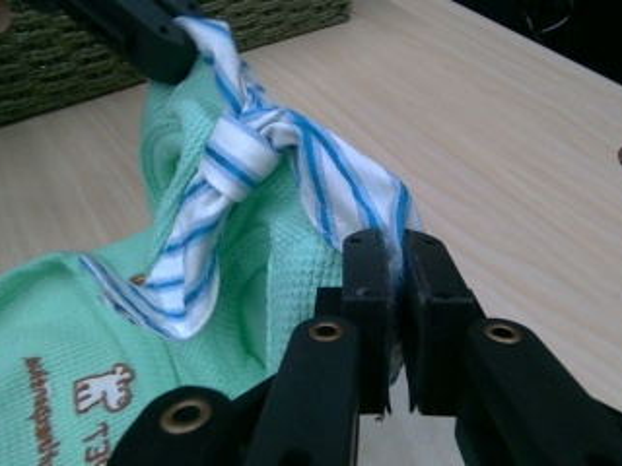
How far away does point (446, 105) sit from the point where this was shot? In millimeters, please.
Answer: About 326mm from the camera.
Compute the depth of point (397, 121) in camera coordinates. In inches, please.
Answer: Depth: 12.3in.
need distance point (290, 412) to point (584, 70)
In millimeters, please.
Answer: About 437mm apart.
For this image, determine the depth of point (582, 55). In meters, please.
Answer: Somewhere near 1.430m.
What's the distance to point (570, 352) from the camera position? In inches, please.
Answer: The camera is 7.8in from point (570, 352).
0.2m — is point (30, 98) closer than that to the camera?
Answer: No
